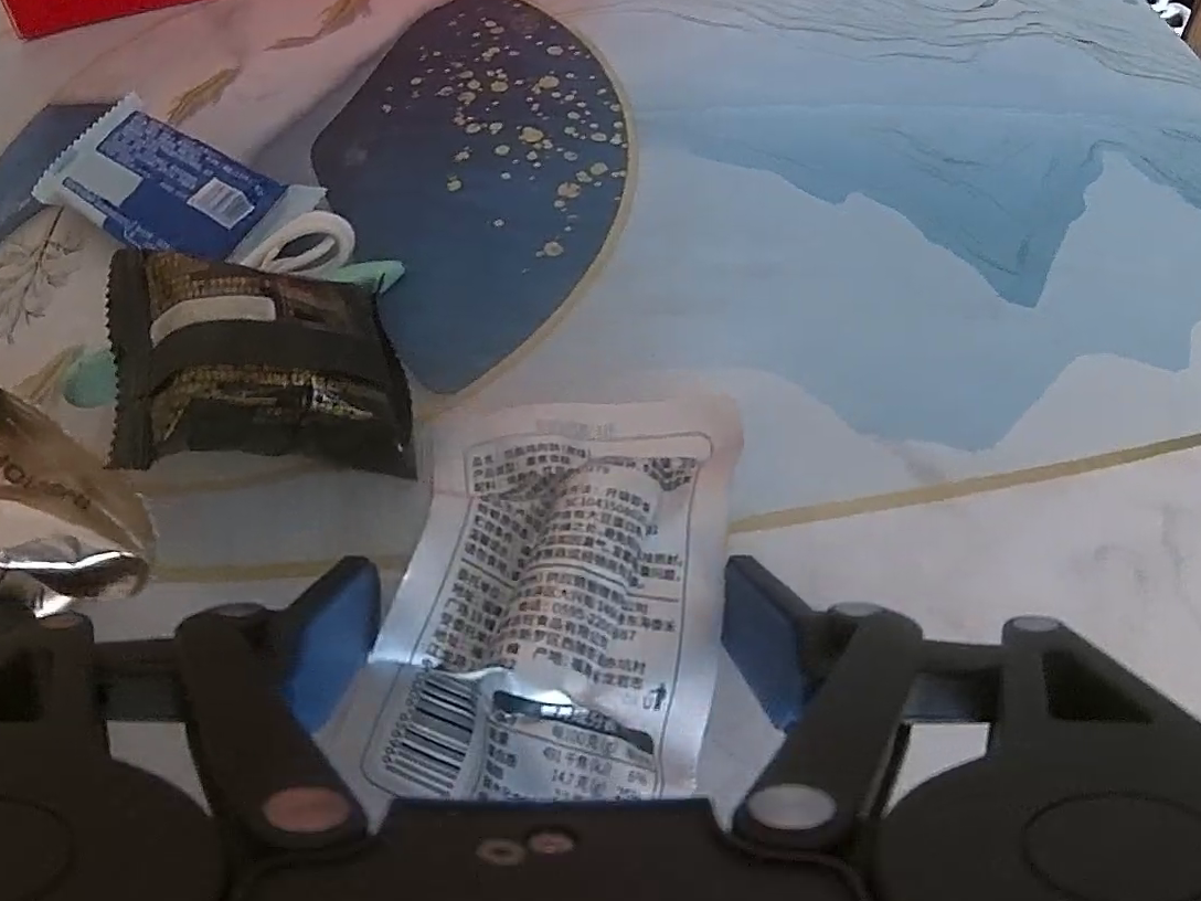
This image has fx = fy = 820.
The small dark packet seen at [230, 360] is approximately 3.9 centimetres in width.
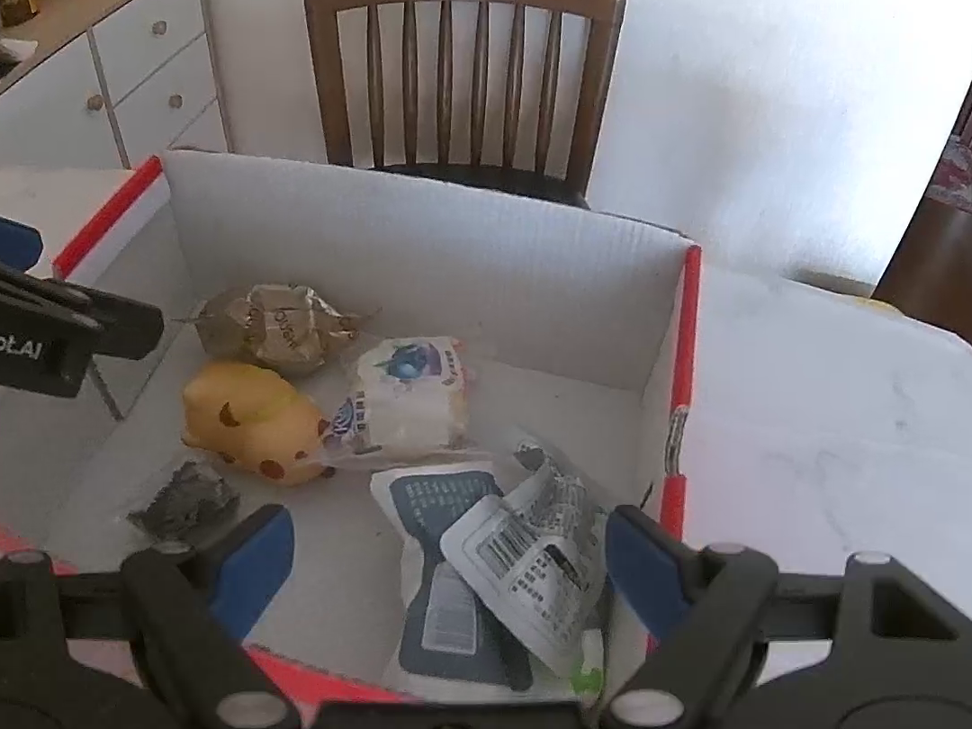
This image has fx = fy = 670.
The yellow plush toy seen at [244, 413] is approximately 4.6 centimetres in width.
